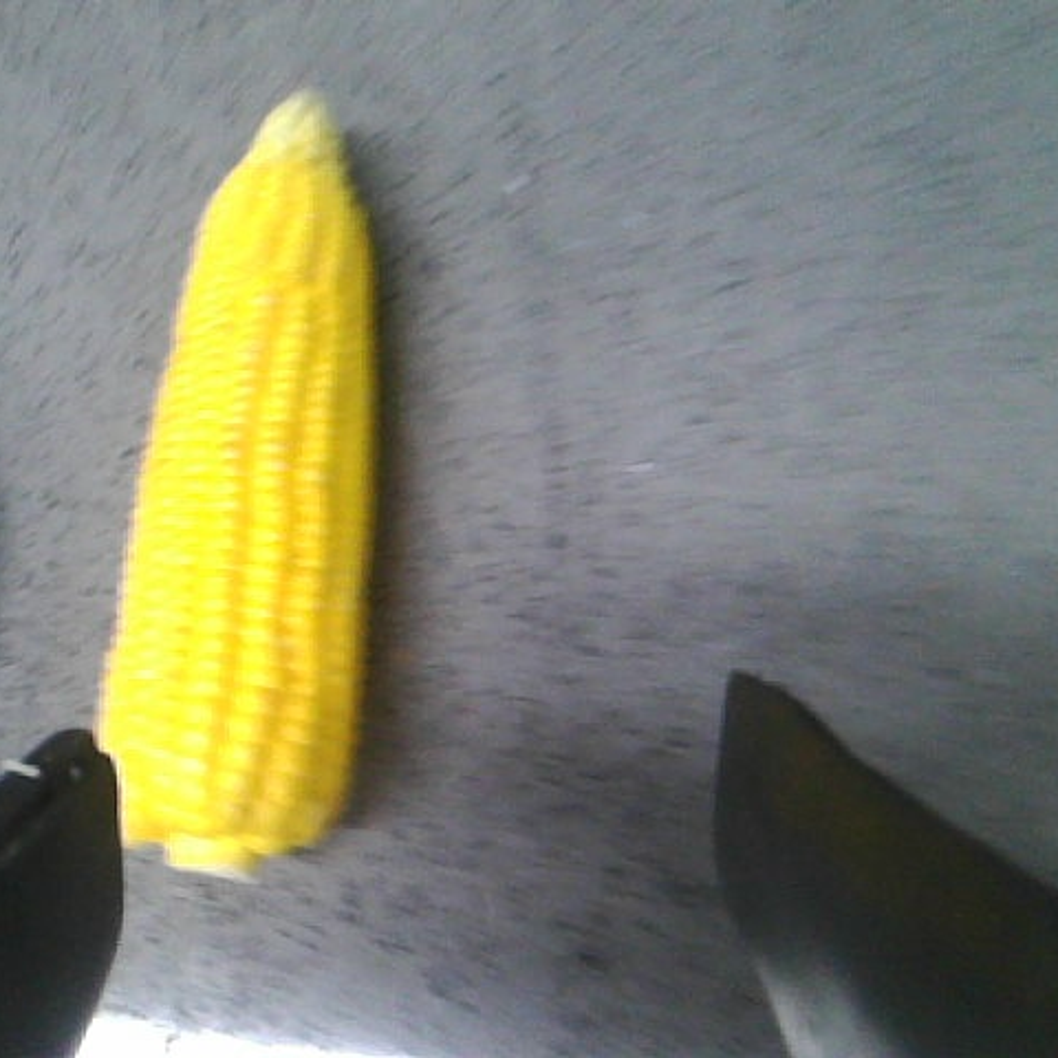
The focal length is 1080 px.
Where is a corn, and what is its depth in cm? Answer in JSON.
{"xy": [230, 693], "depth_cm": 20.1}
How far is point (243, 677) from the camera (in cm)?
20.2
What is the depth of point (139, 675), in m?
0.21
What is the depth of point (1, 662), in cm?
26.2
